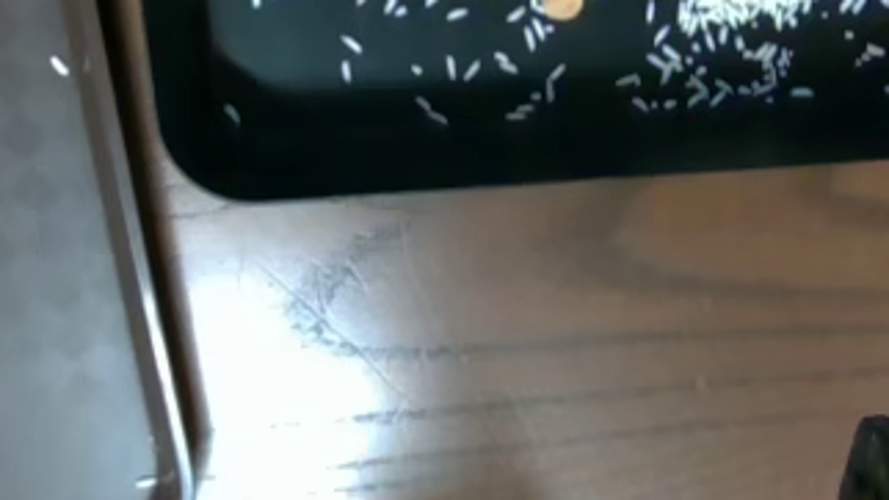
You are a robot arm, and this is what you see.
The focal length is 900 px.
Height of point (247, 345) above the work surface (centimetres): 0.0
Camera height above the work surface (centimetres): 27.7
